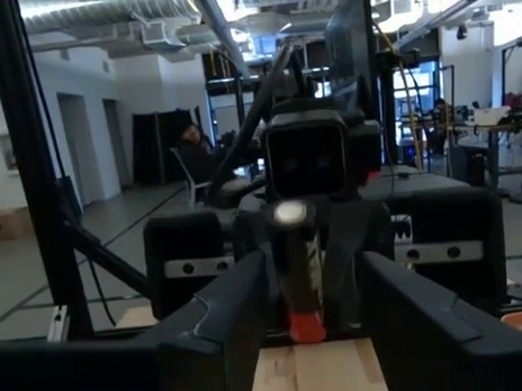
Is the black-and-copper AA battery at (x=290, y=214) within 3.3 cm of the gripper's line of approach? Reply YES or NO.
YES
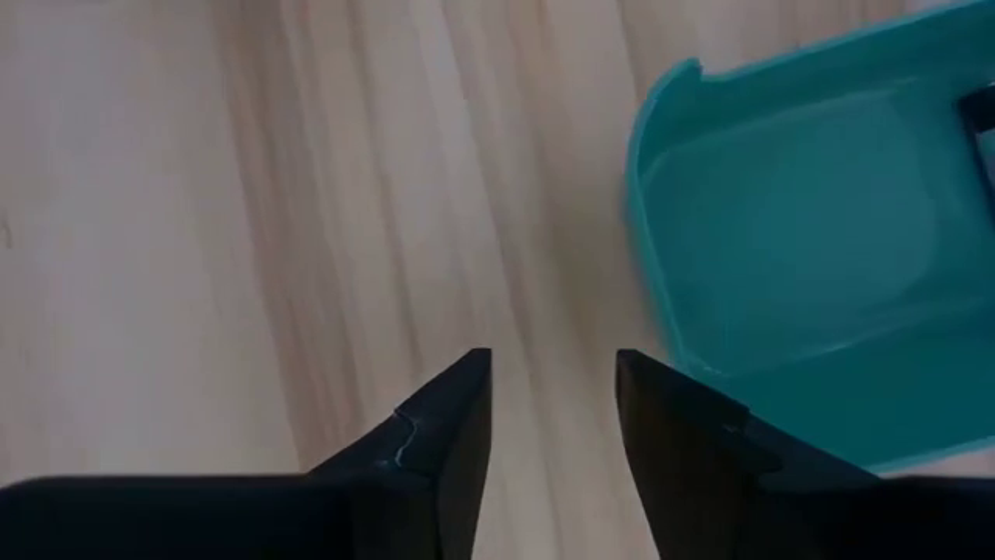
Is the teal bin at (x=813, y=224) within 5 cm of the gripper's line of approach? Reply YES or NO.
NO
